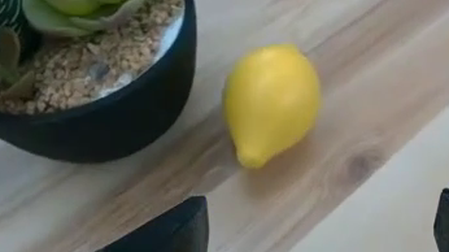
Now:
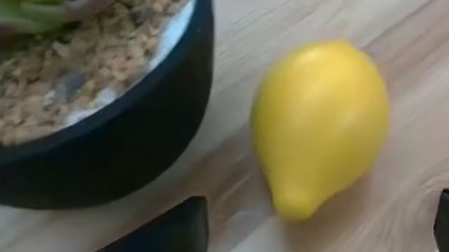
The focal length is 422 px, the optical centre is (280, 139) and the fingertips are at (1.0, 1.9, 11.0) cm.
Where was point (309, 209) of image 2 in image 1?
[260, 162]
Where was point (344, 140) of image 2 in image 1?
[286, 114]
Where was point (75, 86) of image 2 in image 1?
[102, 72]
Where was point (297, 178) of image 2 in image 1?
[253, 141]
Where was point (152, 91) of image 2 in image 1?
[154, 77]
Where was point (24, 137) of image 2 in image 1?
[73, 104]
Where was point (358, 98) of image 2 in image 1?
[297, 85]
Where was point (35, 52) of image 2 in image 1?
[75, 49]
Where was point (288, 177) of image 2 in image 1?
[247, 140]
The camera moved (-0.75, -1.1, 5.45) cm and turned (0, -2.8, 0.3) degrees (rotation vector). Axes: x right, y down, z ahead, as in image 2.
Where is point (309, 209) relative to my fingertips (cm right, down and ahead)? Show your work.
Match in image 1: (260, 162)
Lens distortion: small
Without the rotation = (260, 162) rotated by (0, 2.8, -0.3) degrees = (281, 162)
Disparity in y = 162 - 209 = -47 px
Pixels from centre = 162 - 139 = 23 px
Depth = (focal length * move down - pixels from centre * move ahead) / disparity = (422 * (-1.1) - 23 * 5.45) / (-47) = (-464.2 - 125.35) / (-47) = -589.55 / (-47) = 12.5 cm
Right of the camera = (x - centre x) * depth / focal length = (309 - 280) * 12.5 / 422 = 0.9 cm
Down from the camera = (y - centre y) * depth / focal length = (209 - 139) * 12.5 / 422 = 2.1 cm
Offset = (right, down, depth) - fingertips = (0.9, 2.1, 12.5) - (1.0, 1.9, 11.0) = (-0.1, 0.2, 1.5) cm
Between the fingers? maybe
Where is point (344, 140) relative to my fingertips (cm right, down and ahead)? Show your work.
Match in image 1: (286, 114)
Lens distortion: small
Without the rotation = (286, 114) rotated by (0, 2.8, -0.3) degrees = (307, 114)
Disparity in x = 307 - 344 = -37 px
Pixels from centre = 307 - 280 = 27 px
Depth = (focal length * move right - pixels from centre * move ahead) / disparity = (422 * (-0.75) - 27 * 5.45) / (-37) = (-316.5 - 147.15) / (-37) = -463.65 / (-37) = 12.5 cm
Right of the camera = (x - centre x) * depth / focal length = (344 - 280) * 12.5 / 422 = 1.9 cm
Down from the camera = (y - centre y) * depth / focal length = (140 - 139) * 12.5 / 422 = 0.0 cm
Offset = (right, down, depth) - fingertips = (1.9, 0.0, 12.5) - (1.0, 1.9, 11.0) = (0.9, -1.9, 1.5) cm
Between the fingers? no
